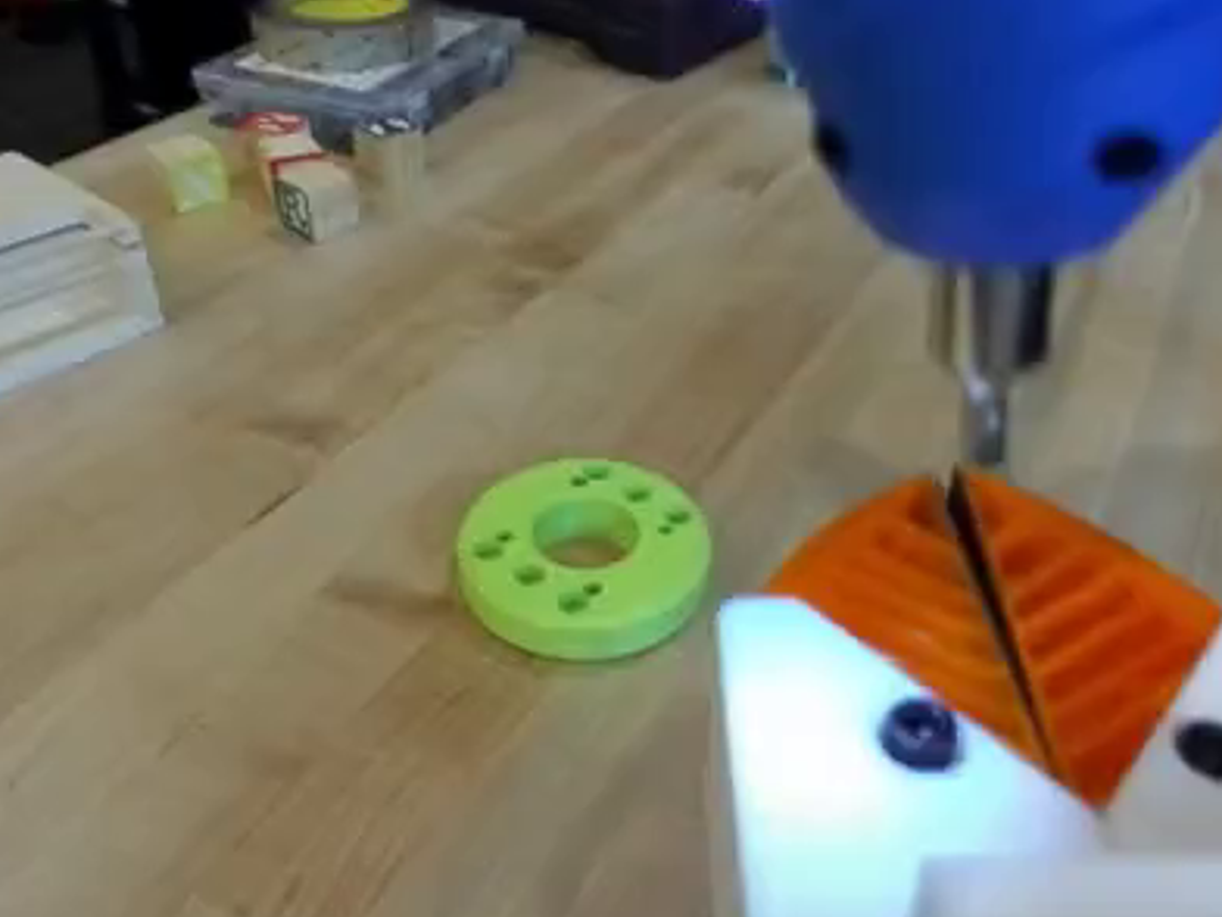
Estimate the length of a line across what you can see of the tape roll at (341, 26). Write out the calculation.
True size ≈ 10.7 cm
Edges: (254, 24), (431, 24)
Size in the image = 431 − 254 = 177 px
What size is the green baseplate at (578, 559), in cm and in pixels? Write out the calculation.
True size ≈ 8.6 cm
Edges: (456, 559), (709, 559)
Size in the image = 709 − 456 = 253 px
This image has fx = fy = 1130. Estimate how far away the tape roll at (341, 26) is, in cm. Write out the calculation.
Distance from the camera = focal length × true size ÷ size in the image = 1130 × 10.7 ÷ 177 = 68.3 cm
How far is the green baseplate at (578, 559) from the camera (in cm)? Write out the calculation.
Distance from the camera = focal length × true size ÷ size in the image = 1130 × 8.6 ÷ 253 = 38.4 cm
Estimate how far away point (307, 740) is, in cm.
34.3
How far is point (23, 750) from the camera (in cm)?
33.6
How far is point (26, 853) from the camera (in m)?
0.309
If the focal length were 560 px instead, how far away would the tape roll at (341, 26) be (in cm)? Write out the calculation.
Distance from the camera = focal length × true size ÷ size in the image = 560 × 10.7 ÷ 177 = 33.9 cm
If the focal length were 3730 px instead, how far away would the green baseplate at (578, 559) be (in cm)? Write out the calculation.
Distance from the camera = focal length × true size ÷ size in the image = 3730 × 8.6 ÷ 253 = 126.8 cm
